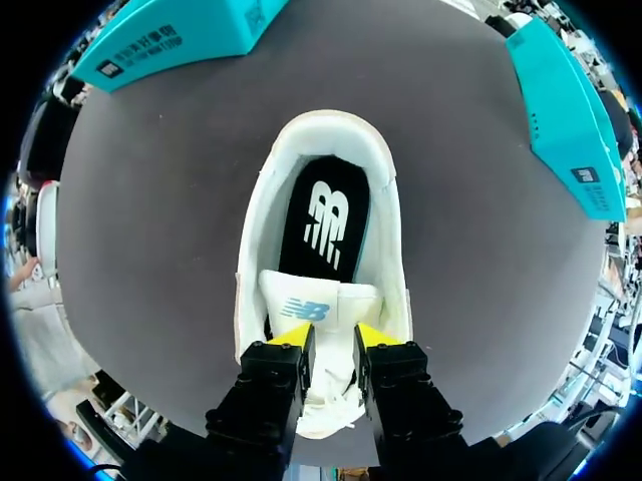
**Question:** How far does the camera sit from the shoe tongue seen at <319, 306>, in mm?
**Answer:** Roughly 111 mm.

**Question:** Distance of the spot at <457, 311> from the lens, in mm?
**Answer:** Roughly 207 mm.

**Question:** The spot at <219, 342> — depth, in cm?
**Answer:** Roughly 20 cm.

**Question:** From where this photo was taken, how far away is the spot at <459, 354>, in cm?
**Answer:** Roughly 22 cm.

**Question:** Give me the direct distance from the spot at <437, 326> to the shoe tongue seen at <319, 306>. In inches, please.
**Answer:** Roughly 7 in.

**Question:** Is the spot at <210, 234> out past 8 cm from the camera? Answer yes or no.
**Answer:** Yes.

